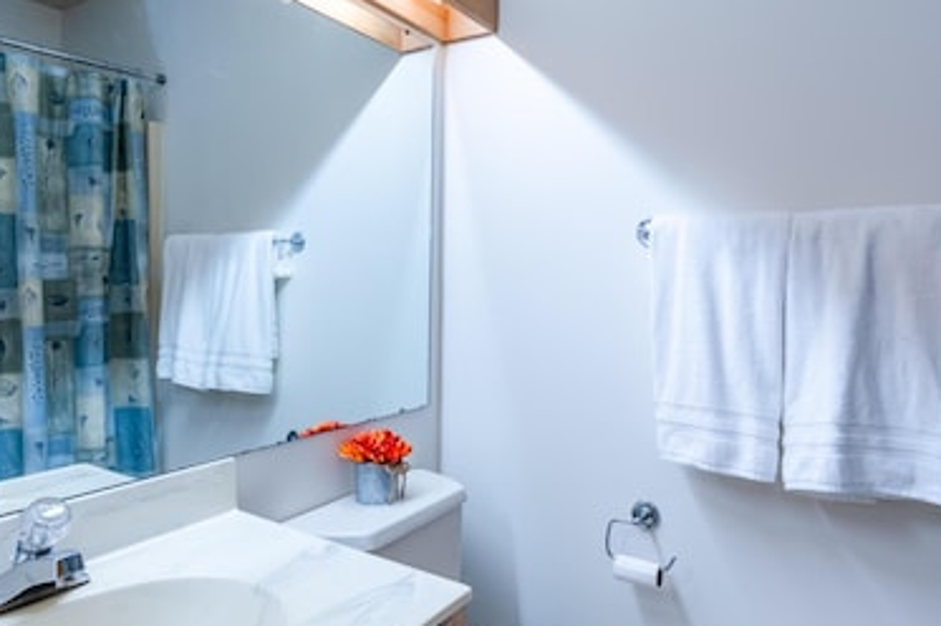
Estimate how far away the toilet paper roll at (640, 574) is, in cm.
147.8
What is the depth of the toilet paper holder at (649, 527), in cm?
154.6
